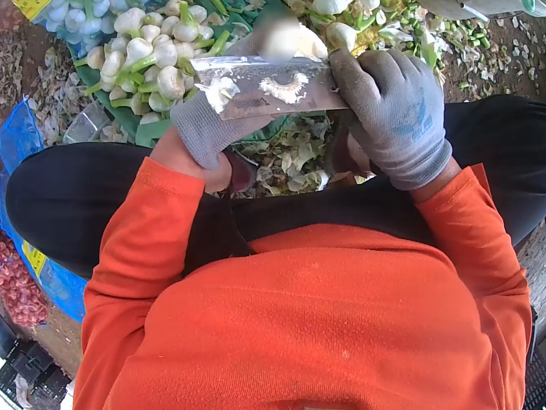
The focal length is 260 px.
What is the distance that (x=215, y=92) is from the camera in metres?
0.13

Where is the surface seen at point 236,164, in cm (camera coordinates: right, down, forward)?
(-7.7, -8.4, 52.9)

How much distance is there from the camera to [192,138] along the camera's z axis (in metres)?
0.17

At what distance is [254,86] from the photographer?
0.449 feet

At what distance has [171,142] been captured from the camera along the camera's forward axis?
0.19 metres

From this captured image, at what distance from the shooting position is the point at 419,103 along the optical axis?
14.8cm

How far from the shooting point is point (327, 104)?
6.07 inches

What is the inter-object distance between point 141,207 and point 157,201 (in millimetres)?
16

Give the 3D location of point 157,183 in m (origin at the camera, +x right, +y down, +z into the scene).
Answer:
(-0.090, -0.017, 0.186)

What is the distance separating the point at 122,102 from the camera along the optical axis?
49.7 centimetres

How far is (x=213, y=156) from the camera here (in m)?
0.20

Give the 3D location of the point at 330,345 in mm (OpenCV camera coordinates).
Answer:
(32, 77, 123)

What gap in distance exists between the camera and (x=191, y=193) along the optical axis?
21.6 centimetres
